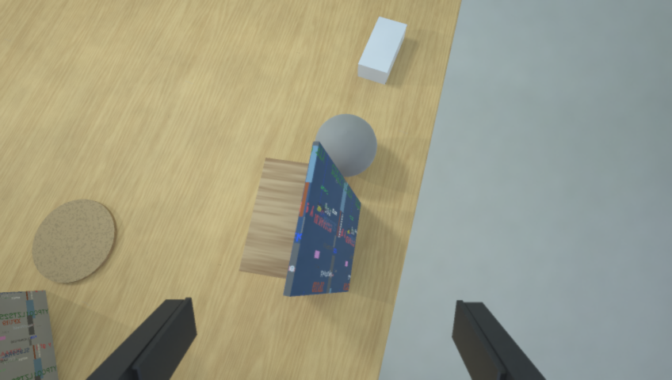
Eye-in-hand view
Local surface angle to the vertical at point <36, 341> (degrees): 0
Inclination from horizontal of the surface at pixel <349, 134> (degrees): 9
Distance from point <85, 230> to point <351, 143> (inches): 11.4
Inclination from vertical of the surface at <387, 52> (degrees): 90
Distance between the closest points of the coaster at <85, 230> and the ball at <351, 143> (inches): 8.8
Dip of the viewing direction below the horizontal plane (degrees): 74
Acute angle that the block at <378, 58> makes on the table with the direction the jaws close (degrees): 69
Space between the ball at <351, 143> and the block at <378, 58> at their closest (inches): 2.7
